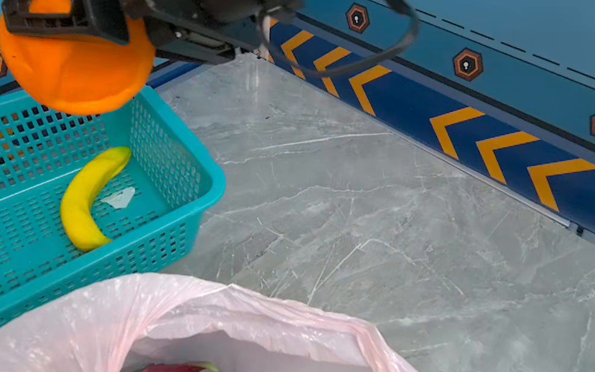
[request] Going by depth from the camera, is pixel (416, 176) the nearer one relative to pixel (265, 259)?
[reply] No.
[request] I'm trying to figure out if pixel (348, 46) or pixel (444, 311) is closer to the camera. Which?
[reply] Pixel (444, 311).
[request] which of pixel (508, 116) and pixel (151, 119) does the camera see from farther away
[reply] Pixel (508, 116).
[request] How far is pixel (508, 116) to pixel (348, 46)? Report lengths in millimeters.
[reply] 288 millimeters.
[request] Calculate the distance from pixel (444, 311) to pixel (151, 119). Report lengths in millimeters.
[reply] 393 millimeters.
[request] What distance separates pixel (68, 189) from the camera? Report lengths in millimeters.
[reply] 459 millimeters.
